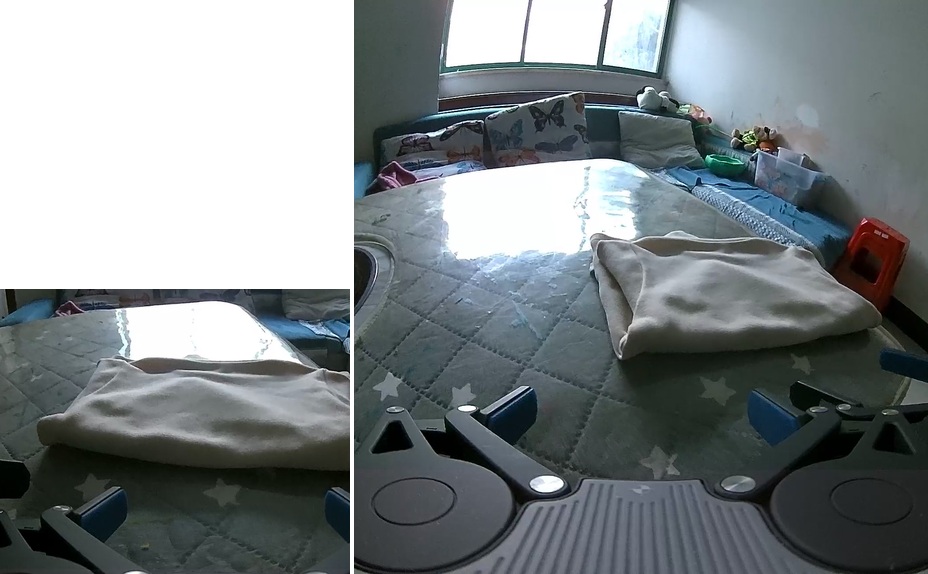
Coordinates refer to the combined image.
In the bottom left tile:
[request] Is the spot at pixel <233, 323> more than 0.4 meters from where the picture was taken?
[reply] yes
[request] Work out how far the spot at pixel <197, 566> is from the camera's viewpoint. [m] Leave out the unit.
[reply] 0.155
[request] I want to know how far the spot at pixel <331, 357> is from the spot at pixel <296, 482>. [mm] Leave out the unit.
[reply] 1620
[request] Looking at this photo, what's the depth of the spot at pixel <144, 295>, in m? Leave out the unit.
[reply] 1.827
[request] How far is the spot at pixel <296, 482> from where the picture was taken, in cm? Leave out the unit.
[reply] 19.5
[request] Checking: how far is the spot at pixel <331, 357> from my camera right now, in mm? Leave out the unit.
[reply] 1534
